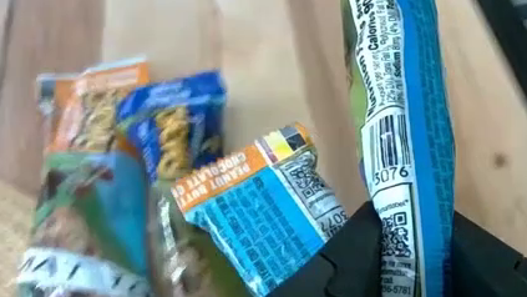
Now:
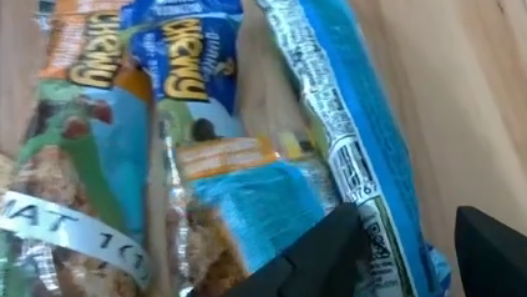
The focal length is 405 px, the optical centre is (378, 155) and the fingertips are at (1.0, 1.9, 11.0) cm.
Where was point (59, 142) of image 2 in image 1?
[69, 204]
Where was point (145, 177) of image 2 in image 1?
[146, 227]
